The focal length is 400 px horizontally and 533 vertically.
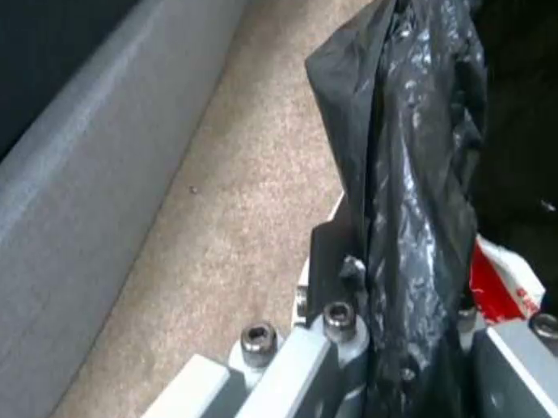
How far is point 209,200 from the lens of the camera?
587 millimetres

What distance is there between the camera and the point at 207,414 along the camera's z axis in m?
0.081

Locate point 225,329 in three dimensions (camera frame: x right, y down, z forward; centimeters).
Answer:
(-6.4, 11.1, 49.0)

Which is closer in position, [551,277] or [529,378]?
[529,378]

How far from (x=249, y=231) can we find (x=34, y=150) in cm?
25.2

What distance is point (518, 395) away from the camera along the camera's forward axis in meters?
0.076

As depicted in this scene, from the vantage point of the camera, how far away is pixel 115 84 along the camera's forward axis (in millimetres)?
458

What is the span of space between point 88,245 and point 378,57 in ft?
1.435

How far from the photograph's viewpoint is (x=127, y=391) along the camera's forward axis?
47.5 cm

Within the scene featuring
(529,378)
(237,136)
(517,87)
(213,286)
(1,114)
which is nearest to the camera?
(529,378)

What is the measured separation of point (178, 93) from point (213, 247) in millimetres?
173

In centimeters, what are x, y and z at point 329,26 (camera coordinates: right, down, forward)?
(9.7, -25.9, 74.6)

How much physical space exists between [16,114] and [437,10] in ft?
1.336

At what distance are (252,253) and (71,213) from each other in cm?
21.1

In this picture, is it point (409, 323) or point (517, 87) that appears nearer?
point (409, 323)

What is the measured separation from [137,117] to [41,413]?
27.5 centimetres

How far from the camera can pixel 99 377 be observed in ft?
1.609

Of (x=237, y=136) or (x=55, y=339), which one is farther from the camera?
(x=237, y=136)

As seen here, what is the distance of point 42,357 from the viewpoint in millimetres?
440

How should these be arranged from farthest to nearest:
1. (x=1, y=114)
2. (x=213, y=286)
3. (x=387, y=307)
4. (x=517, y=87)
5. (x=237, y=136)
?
1. (x=237, y=136)
2. (x=213, y=286)
3. (x=1, y=114)
4. (x=517, y=87)
5. (x=387, y=307)

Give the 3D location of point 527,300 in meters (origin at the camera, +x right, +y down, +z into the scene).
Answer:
(0.170, 0.047, 0.252)

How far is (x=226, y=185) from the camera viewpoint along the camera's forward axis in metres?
0.594

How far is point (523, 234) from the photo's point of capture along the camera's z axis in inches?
10.22
